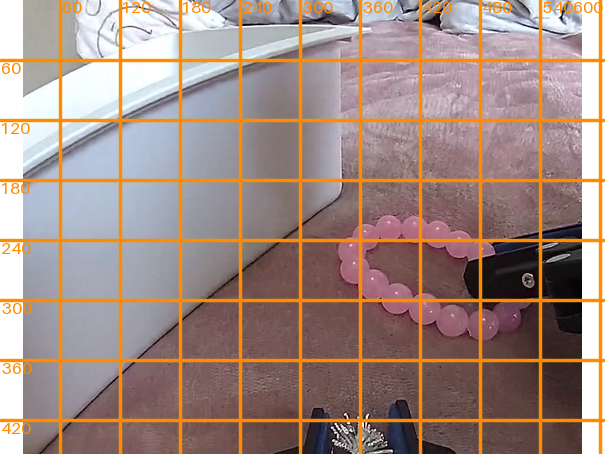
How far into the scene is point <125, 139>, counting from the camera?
As far as I can tell, point <125, 139> is 117 mm from the camera.
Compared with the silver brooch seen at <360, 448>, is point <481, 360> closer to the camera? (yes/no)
no
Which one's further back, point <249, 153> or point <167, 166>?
Of the two, point <249, 153> and point <167, 166>, the farther is point <249, 153>.
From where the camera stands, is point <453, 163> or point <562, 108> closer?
Checking point <453, 163> against point <562, 108>, the one with less depth is point <453, 163>.
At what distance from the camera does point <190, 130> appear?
As far as I can tell, point <190, 130> is 137 mm from the camera.
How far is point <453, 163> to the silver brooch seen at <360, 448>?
Measured in 3D, the distance from point <453, 163> to the silver brooch seen at <360, 448> is 175 mm.
